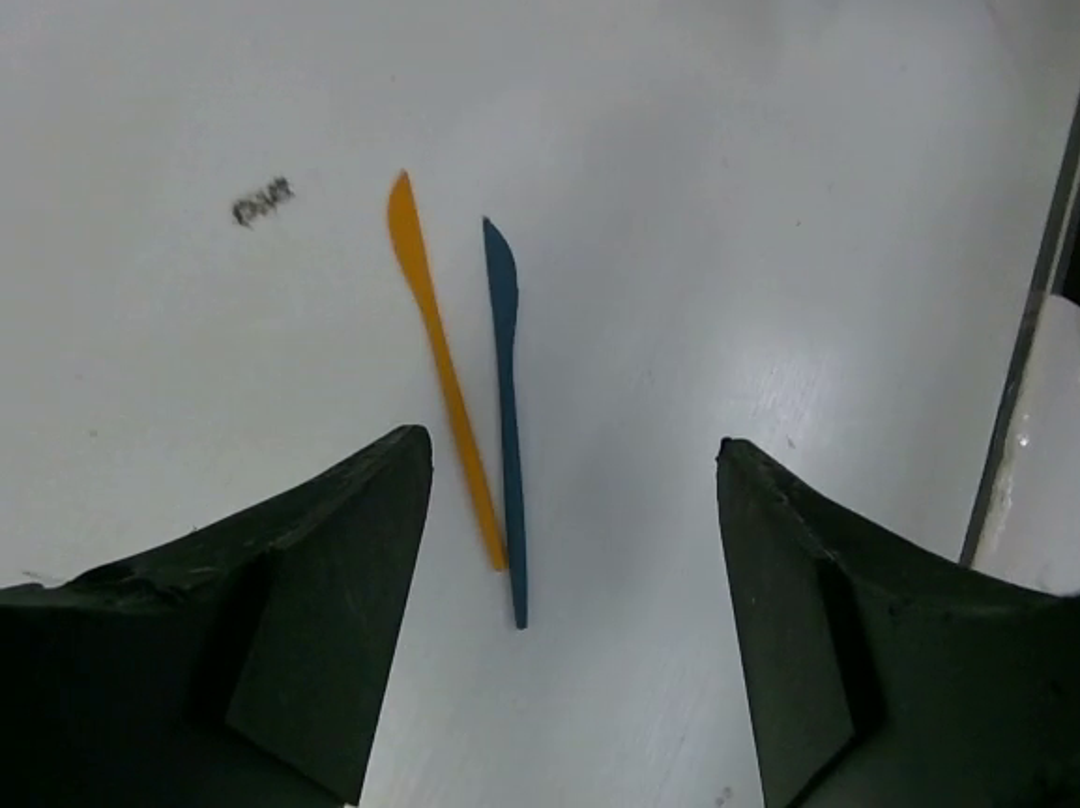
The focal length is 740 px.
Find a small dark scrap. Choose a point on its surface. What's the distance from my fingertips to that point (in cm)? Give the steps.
Where the fingertips would meet: at (568, 448), depth ≈ 14.9 cm
Small dark scrap: at (264, 199), depth ≈ 32.9 cm
Ahead = object depth - fingertip depth = 32.9 - 14.9 = 18.0 cm
Right of the fingertips ≈ -14.4 cm
Down from the fingertips ≈ -9.2 cm
Distance = sqrt(ahead^2 + right^2 + down^2) = sqrt(18.0^2 + (-14.4)^2 + (-9.2)^2) = 24.8 cm
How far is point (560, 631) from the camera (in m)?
0.322
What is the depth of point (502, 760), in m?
0.306
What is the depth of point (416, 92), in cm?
35.7
